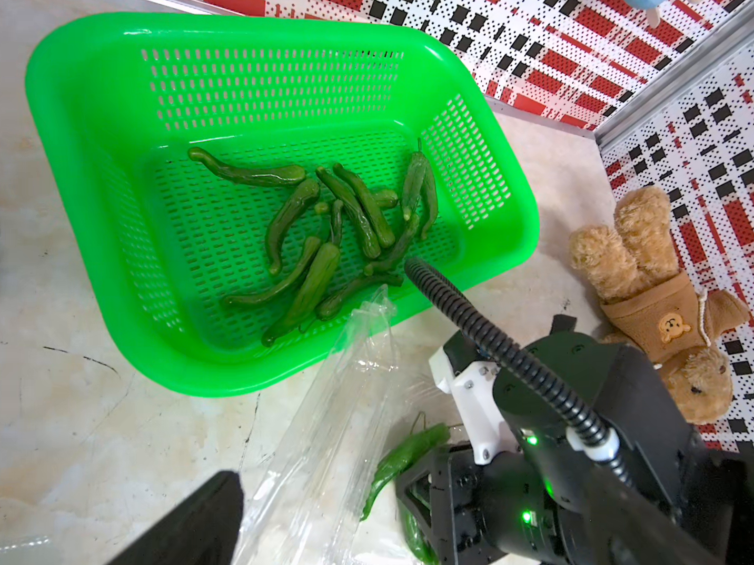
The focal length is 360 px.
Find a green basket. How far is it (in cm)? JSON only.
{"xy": [308, 92], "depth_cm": 36.8}
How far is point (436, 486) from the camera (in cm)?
24.6
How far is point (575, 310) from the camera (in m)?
0.508
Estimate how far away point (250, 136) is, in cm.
36.6
